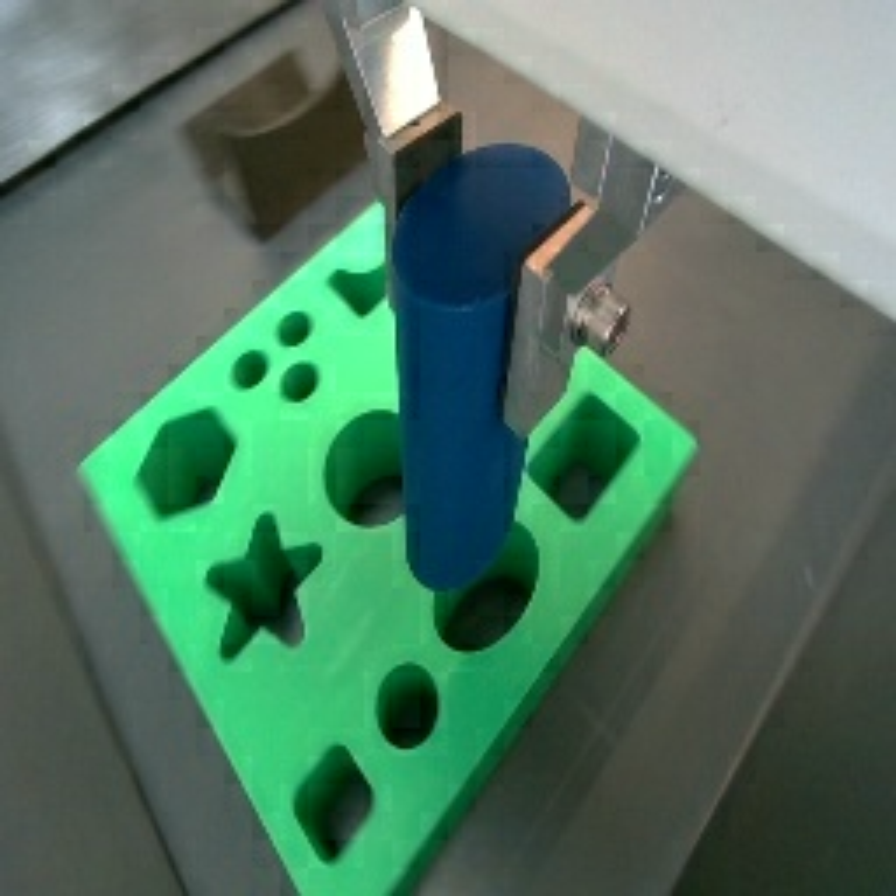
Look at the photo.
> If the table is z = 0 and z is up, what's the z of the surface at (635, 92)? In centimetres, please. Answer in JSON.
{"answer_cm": 24.0}
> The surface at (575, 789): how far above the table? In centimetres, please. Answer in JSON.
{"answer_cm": 0.0}
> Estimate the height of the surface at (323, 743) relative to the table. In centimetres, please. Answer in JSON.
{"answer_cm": 4.9}
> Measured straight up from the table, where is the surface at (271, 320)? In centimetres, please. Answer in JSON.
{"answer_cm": 4.9}
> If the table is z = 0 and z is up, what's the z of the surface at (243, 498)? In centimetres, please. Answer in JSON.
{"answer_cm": 4.9}
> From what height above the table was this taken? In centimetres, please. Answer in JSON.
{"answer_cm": 28.0}
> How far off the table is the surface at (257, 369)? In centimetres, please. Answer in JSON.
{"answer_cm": 3.9}
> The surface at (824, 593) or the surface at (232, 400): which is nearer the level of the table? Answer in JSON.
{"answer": "surface at (824, 593)"}
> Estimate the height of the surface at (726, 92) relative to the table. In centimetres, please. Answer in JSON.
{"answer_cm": 24.3}
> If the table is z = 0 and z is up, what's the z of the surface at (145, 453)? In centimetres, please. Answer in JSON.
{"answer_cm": 4.9}
